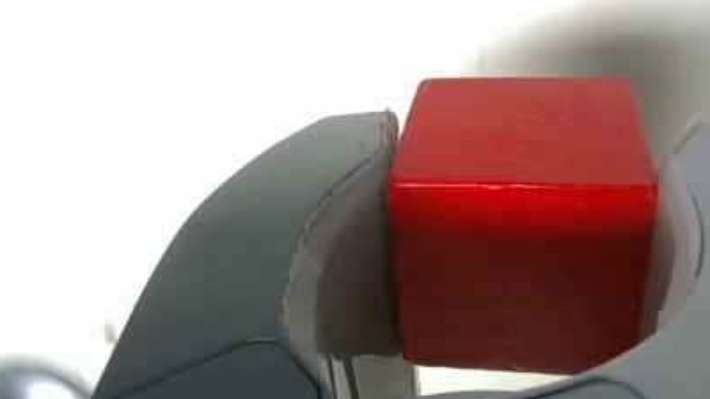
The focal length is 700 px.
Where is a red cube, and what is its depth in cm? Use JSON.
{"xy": [526, 220], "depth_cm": 10.3}
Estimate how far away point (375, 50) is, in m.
0.259
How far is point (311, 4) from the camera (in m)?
0.257
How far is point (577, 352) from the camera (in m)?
0.116
